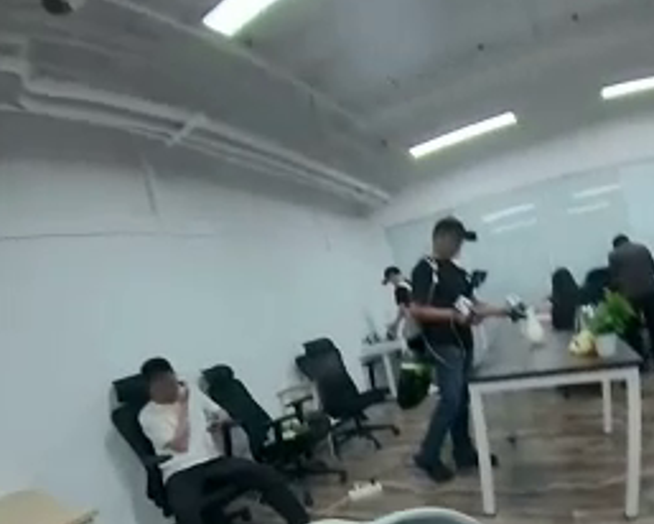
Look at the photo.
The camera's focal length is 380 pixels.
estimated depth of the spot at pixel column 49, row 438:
1.644 m
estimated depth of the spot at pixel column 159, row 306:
2.602 m
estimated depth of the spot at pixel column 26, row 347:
1.764 m
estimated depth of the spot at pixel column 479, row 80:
4.642 m
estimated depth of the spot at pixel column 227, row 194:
3.650 m
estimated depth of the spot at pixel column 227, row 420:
2.182 m
